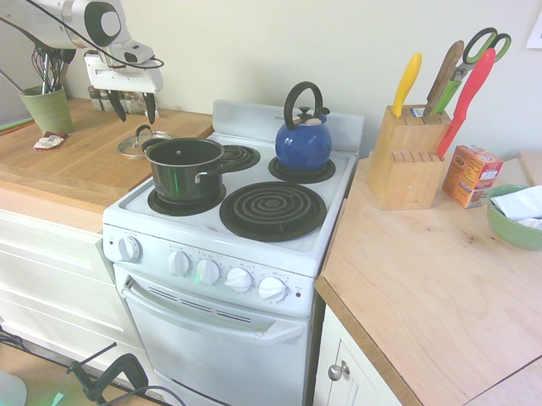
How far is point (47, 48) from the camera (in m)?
0.731
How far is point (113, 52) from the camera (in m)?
0.793
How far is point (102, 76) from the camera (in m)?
0.868
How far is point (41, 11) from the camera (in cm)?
67.5
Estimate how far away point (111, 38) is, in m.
0.722
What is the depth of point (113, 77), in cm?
86.2
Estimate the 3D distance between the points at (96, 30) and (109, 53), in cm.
11.1
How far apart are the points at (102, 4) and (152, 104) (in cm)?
26.2
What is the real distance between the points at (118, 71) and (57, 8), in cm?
19.1
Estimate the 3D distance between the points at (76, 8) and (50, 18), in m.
0.060
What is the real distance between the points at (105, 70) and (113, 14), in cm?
17.5
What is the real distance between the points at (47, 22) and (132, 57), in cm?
17.3
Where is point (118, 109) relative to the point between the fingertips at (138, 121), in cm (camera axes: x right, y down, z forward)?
-4.8, -2.8, -2.1
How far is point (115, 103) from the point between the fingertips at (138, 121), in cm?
7.3
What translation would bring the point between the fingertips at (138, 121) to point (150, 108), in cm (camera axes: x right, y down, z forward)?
5.1, -2.3, -4.7
